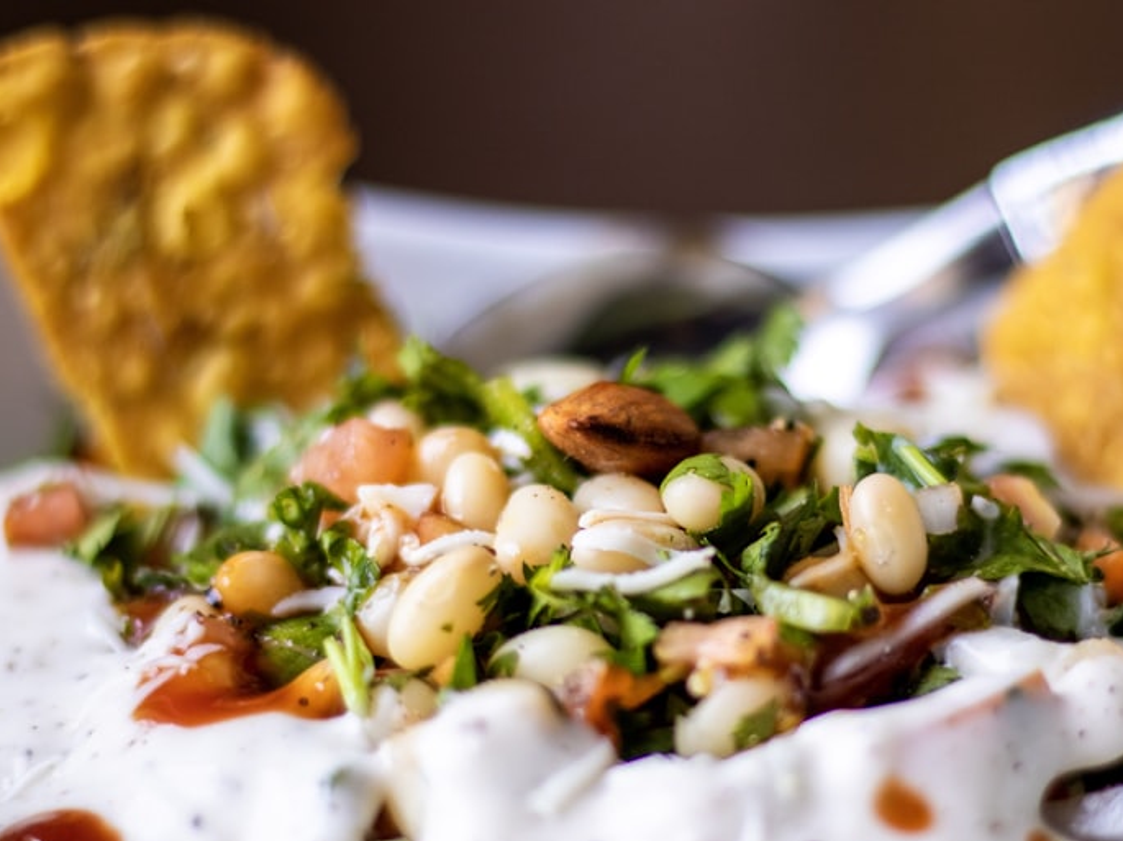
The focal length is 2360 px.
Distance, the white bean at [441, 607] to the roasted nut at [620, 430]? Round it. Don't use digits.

Three centimetres.

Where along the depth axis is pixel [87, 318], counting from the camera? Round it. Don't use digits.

Twenty-seven centimetres.

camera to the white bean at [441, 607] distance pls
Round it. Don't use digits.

Nineteen centimetres.

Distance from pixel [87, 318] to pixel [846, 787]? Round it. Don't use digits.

Thirteen centimetres.

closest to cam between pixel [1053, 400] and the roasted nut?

The roasted nut.

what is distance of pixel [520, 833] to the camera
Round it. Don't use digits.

Eighteen centimetres.

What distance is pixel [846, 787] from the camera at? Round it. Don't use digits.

Eighteen centimetres.

